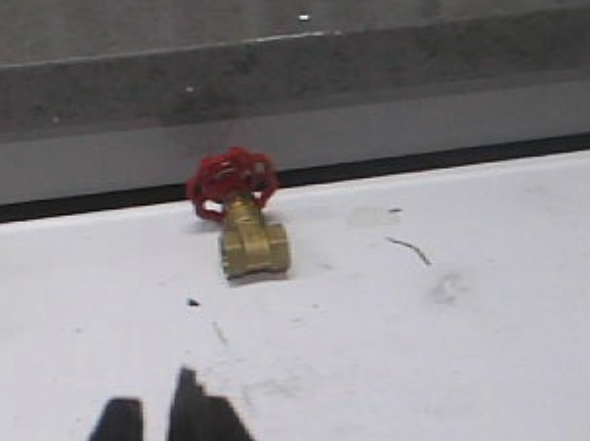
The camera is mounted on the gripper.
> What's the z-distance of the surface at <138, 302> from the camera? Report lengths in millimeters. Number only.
485
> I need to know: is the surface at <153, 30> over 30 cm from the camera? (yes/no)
yes
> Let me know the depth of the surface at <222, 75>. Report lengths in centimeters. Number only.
55.8
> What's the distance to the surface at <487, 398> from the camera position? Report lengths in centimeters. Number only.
42.2
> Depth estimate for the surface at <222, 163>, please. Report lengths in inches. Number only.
21.0
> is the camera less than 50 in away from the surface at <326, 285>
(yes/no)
yes
